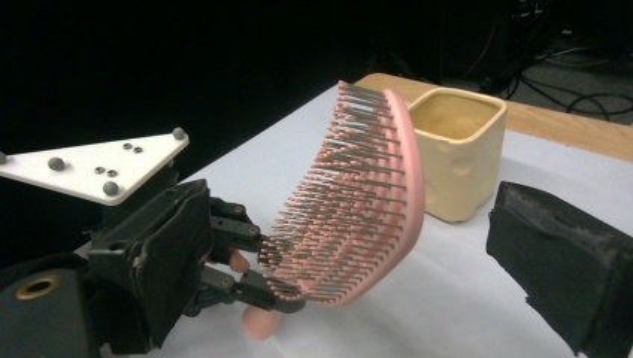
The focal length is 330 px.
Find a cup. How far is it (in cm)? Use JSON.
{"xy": [457, 115], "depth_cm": 33.5}
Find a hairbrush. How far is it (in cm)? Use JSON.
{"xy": [348, 224], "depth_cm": 13.0}
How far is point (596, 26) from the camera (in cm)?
143.7
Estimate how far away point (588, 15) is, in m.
1.458
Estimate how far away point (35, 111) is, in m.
0.831
